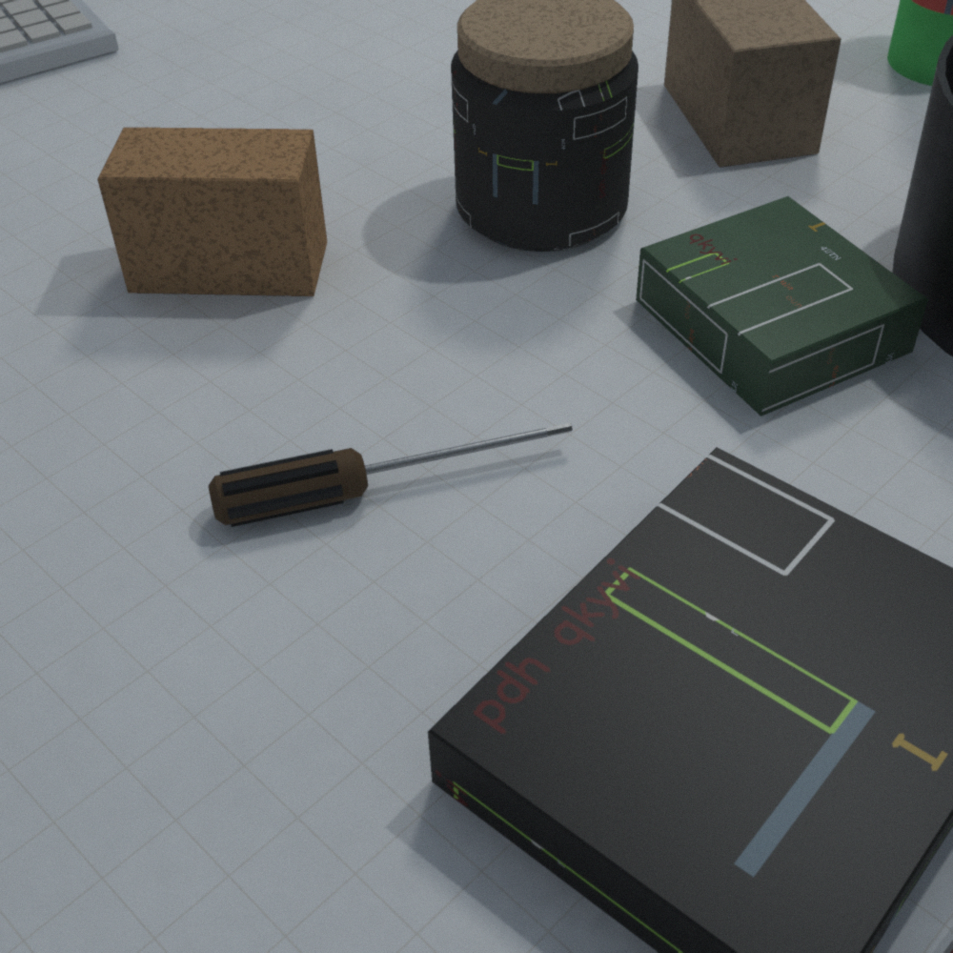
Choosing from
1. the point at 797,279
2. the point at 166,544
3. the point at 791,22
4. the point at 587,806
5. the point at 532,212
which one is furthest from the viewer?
the point at 791,22

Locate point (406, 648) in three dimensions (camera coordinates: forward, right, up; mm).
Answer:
(418, -23, -58)

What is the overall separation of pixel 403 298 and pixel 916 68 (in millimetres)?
331

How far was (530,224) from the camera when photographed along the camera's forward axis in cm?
56.0

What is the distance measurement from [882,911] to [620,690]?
0.302 feet

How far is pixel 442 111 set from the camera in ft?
2.197

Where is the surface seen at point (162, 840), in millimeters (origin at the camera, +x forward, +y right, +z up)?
(370, -93, -108)

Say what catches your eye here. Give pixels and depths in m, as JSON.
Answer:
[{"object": "box", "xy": [215, 211], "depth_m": 0.526}]

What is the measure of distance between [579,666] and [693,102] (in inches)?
14.79

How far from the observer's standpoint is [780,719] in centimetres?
36.1

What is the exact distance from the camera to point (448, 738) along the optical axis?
35.8cm

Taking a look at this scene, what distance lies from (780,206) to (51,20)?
0.444m

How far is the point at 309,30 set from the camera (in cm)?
74.1

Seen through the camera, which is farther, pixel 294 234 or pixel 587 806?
pixel 294 234

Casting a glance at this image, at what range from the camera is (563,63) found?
510 millimetres

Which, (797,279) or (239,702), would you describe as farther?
(797,279)

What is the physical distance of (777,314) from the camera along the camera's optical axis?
49.4 cm

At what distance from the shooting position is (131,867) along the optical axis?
0.364m
